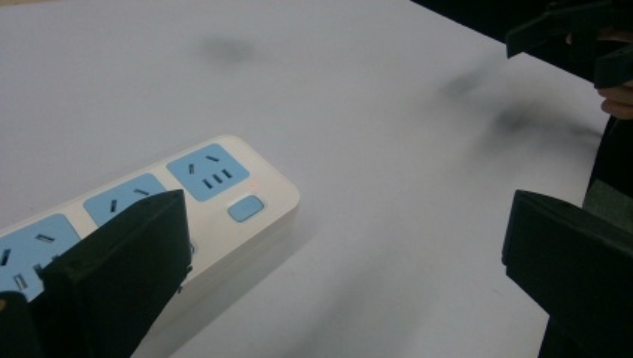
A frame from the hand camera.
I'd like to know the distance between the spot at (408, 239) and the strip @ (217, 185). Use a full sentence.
The vector from the spot at (408, 239) to the strip @ (217, 185) has a length of 126mm.
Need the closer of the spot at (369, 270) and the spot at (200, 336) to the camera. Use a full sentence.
Between the spot at (369, 270) and the spot at (200, 336), the one more in the foreground is the spot at (200, 336).
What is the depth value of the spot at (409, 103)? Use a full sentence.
The distance between the lens and the spot at (409, 103) is 327mm.
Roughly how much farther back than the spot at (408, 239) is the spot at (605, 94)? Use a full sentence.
The extra depth of the spot at (605, 94) over the spot at (408, 239) is 78mm.
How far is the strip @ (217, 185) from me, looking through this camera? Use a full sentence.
The depth of the strip @ (217, 185) is 177mm.
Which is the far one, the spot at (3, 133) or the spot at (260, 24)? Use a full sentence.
Checking the spot at (3, 133) against the spot at (260, 24), the farther from the camera turns out to be the spot at (260, 24).
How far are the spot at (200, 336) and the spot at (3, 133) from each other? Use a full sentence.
A string stretched from the spot at (200, 336) to the spot at (3, 133) would measure 188mm.
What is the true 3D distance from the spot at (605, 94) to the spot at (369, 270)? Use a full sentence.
The Euclidean distance from the spot at (605, 94) to the spot at (369, 270) measures 283mm.
